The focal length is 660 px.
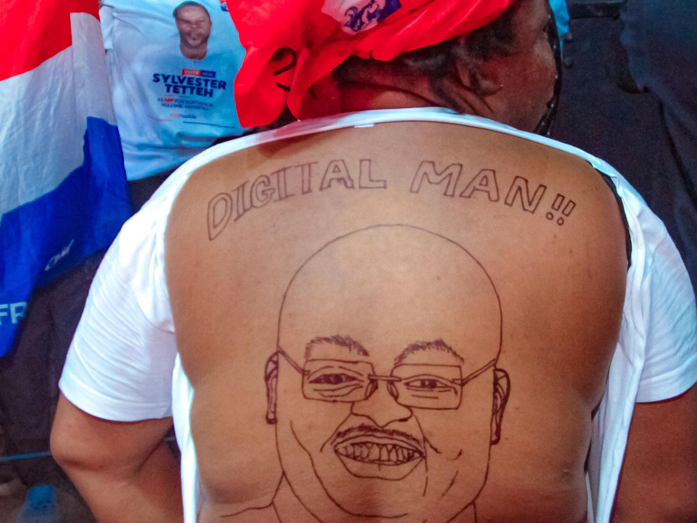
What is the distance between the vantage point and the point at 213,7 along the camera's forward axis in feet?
5.01

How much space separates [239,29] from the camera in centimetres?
73

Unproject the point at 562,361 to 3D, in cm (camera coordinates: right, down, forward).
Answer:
(21, 10, 64)

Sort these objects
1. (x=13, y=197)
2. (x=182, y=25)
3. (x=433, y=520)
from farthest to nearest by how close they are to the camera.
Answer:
(x=182, y=25), (x=13, y=197), (x=433, y=520)

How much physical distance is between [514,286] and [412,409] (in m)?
0.15

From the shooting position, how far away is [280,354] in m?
0.65

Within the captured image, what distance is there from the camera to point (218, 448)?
69 centimetres

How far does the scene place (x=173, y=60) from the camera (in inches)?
60.7

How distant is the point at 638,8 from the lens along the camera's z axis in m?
1.11

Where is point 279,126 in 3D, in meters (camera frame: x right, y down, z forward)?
(-0.09, -0.17, 0.84)

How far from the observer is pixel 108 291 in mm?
787

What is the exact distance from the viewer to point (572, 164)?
0.70 metres

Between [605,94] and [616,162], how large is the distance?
0.49 feet

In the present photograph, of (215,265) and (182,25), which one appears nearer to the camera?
(215,265)

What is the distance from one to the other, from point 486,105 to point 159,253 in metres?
0.42

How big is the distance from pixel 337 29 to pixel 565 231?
1.08ft

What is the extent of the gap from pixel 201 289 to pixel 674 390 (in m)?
0.55

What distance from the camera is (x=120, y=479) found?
91cm

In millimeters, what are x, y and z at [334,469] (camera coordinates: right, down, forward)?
(-13, 202, 643)

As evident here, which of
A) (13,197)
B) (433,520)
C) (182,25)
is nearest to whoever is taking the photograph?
(433,520)

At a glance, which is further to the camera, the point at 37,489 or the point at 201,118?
the point at 201,118

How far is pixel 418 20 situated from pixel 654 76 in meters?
0.61

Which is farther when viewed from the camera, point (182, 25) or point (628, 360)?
point (182, 25)
